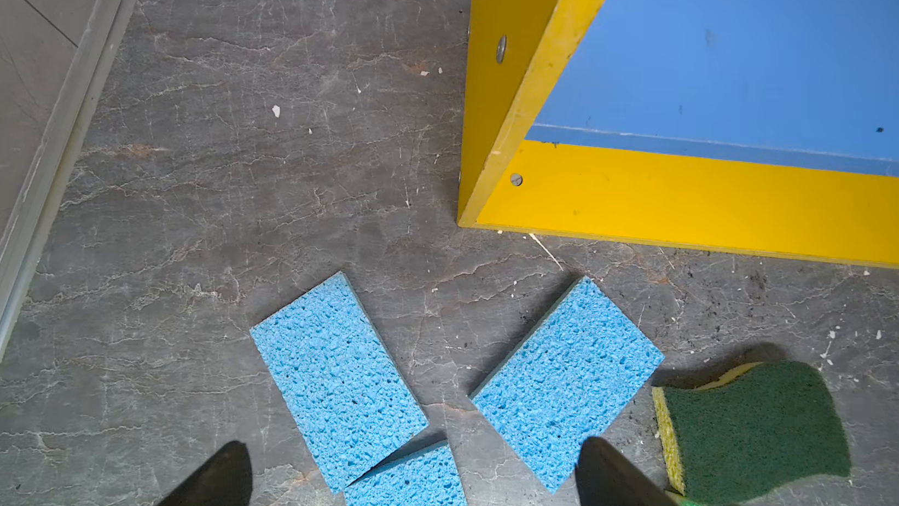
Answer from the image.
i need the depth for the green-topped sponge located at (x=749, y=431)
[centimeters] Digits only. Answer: 24.3
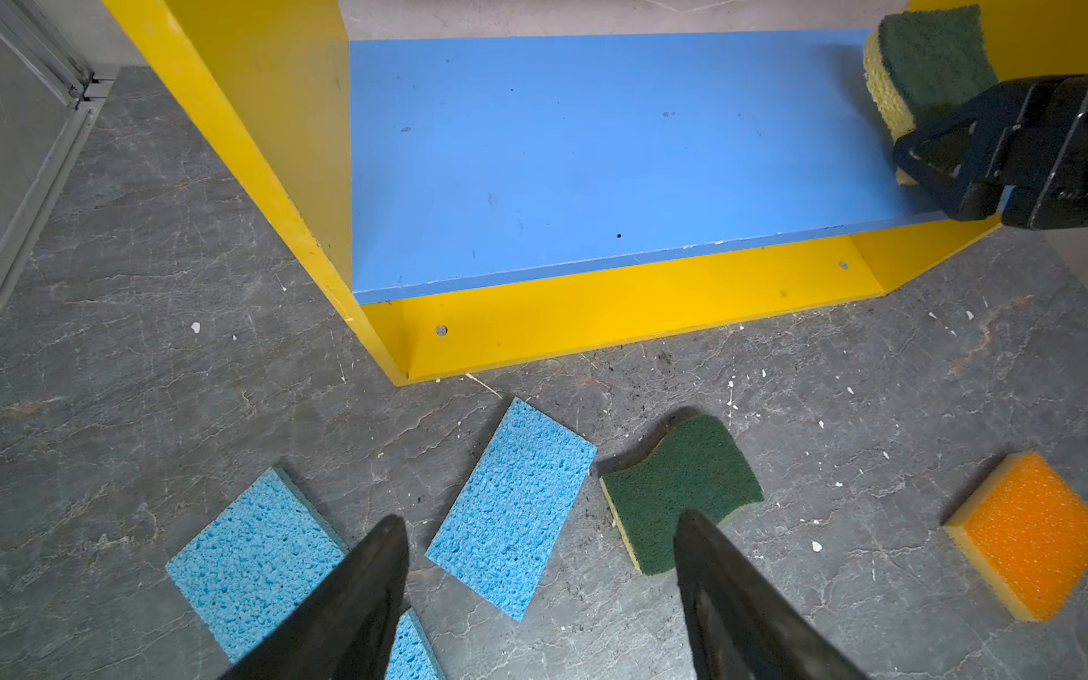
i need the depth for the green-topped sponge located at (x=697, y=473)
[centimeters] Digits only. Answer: 28.9
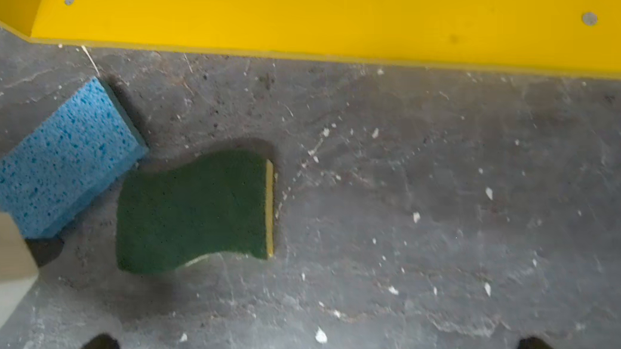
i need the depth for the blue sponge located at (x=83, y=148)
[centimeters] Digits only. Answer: 31.6
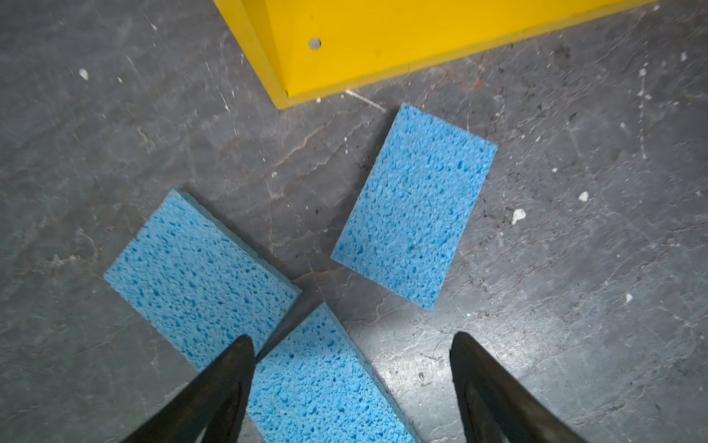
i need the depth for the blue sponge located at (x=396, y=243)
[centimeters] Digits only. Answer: 17.4
